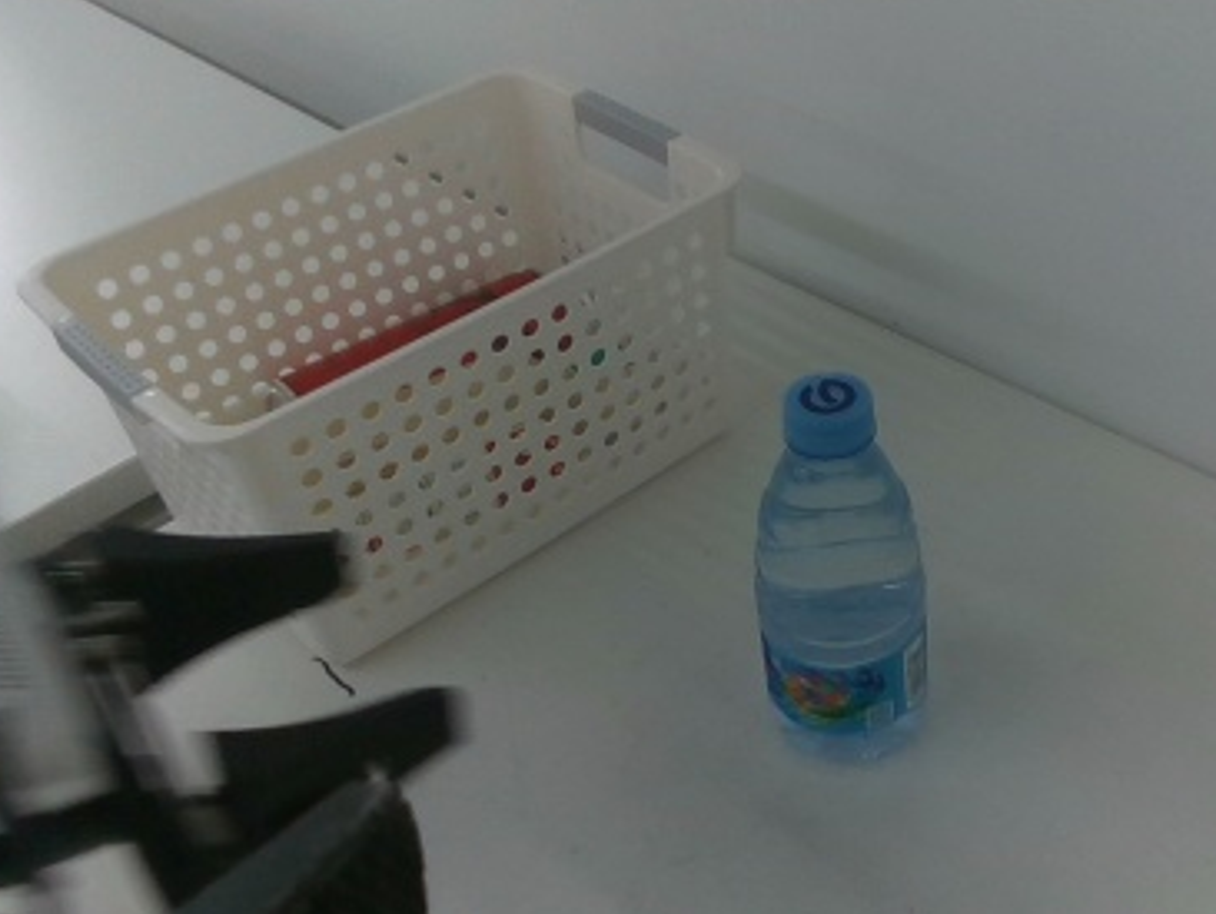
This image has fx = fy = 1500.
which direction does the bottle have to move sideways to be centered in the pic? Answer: Left.
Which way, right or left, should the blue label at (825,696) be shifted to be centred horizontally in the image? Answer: Left.
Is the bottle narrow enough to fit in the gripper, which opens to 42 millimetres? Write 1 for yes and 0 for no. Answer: 0
